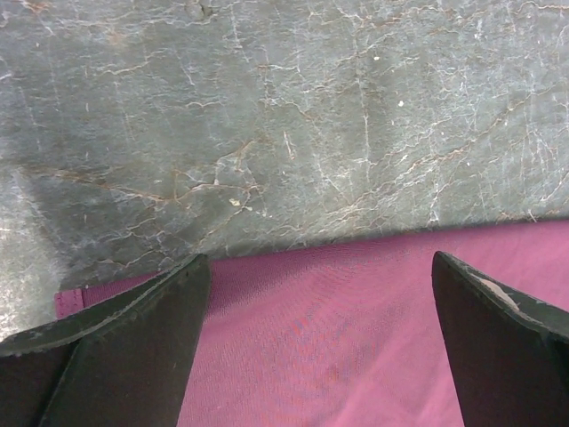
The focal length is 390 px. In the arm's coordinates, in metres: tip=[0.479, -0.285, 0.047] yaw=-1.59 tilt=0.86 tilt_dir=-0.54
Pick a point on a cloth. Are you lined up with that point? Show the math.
Cloth: at (322, 353)
Where the gripper would land, going straight down: (285, 245)
Error right in the picture ~ 0.021 m
Error up in the picture ~ -0.062 m
Picture right, in the arm's axes = (cos(yaw), sin(yaw)) = (cos(-1.59), sin(-1.59)) = (-0.019, -1.000)
Picture up, in the arm's axes = (-sin(yaw), cos(yaw)) = (1.000, -0.019)
Move = error right * picture right + error up * picture up = 0.021 * (-0.019, -1.000) + (-0.062) * (1.000, -0.019) = (-0.062, -0.020) m
Goal = tip + move = (0.479, -0.285) + (-0.062, -0.020) = (0.417, -0.305) m
Length of the move = sqrt((-0.062)**2 + (-0.020)**2) = 0.065 m
Lined up (within 0.02 m)? 0.065 >= 0.02, so no
